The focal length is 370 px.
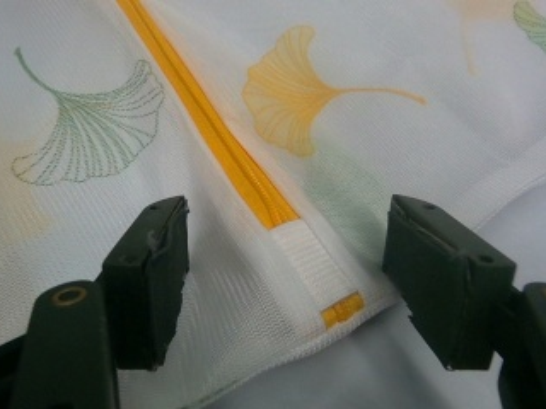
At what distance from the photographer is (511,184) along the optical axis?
0.101 metres

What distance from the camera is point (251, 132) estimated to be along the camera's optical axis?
0.107 metres

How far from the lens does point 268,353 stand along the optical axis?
0.259 ft

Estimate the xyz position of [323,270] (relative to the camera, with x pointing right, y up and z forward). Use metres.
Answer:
(0.012, -0.015, 0.087)

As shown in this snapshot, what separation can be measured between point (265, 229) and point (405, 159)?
0.149ft

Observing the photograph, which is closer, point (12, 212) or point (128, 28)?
point (12, 212)

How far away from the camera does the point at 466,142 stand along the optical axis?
0.108 m

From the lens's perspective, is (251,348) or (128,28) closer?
(251,348)

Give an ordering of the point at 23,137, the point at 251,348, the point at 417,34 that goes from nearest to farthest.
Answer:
1. the point at 251,348
2. the point at 23,137
3. the point at 417,34

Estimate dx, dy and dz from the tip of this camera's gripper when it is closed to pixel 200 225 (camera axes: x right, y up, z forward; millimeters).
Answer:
(-22, 1, -18)

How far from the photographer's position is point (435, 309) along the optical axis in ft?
0.245

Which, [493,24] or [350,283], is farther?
[493,24]

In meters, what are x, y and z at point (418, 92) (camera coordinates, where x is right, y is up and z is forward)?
(0.046, 0.035, 0.118)

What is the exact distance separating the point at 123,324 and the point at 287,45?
4.14 inches

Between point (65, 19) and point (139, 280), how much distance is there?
0.123m

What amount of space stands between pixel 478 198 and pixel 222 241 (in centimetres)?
6.8

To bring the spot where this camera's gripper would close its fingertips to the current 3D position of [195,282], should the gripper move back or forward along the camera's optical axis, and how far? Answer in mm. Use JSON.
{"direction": "back", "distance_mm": 23}

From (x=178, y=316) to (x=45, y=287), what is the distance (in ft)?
0.113

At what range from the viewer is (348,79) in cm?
12.1

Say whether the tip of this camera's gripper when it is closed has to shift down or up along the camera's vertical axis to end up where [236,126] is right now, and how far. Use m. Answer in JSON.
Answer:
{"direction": "up", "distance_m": 0.029}

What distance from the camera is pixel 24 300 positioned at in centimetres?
8.5

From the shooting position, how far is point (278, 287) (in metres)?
0.083

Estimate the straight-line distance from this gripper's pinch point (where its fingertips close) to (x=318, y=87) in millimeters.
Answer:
45

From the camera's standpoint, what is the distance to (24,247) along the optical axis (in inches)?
3.57

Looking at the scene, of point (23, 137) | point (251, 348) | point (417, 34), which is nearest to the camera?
point (251, 348)

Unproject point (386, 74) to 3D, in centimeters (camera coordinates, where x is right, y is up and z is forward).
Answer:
(3.7, 4.2, 12.2)

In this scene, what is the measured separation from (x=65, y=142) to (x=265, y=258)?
69 millimetres
